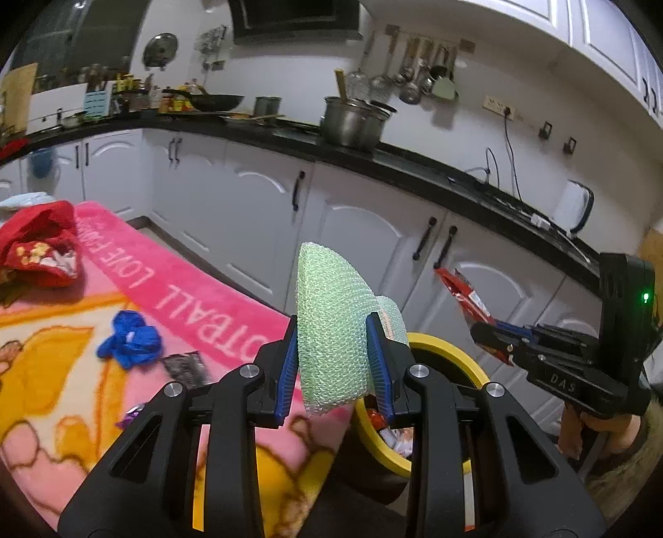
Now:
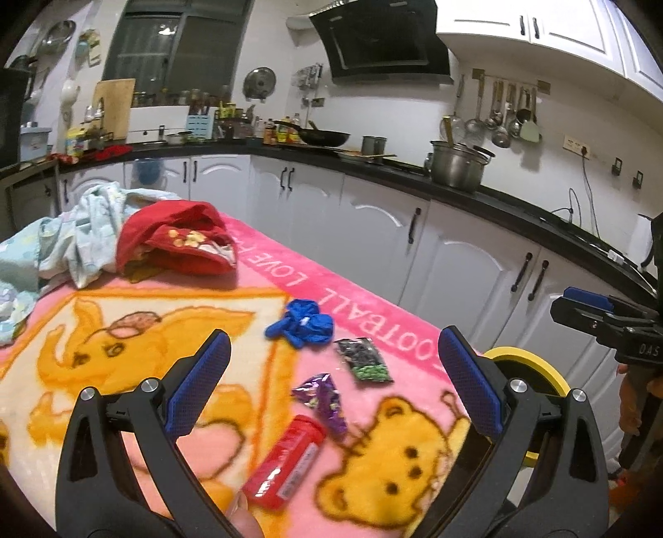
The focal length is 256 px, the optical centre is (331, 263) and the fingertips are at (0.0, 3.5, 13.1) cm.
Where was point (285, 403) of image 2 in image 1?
[116, 436]
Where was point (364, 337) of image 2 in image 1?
[197, 349]
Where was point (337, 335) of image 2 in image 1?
[168, 348]
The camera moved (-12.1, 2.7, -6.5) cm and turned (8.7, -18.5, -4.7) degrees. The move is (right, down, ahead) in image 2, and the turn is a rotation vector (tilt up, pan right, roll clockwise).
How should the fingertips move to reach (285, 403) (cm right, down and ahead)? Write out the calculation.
Same point in image 1: (116, 436)
Lens distortion: too large to triangulate
Depth ≈ 22.8 cm
Right of the camera ≈ -4.6 cm
Down from the camera ≈ 14.3 cm
Offset = (right, down, depth) − fingertips = (-4.6, 14.3, 22.8) − (0.0, 3.5, 13.1) = (-4.6, 10.8, 9.7) cm
Would closing now pinch that exact spot? no
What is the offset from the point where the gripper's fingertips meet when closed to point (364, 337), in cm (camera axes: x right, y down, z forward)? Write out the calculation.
Same point in image 1: (197, 349)
Lens distortion: too large to triangulate
Depth ≈ 31.8 cm
Right of the camera ≈ 4.3 cm
Down from the camera ≈ 9.5 cm
Offset = (right, down, depth) − fingertips = (4.3, 9.5, 31.8) − (0.0, 3.5, 13.1) = (4.3, 6.0, 18.7) cm
Would closing now pinch that exact spot? no
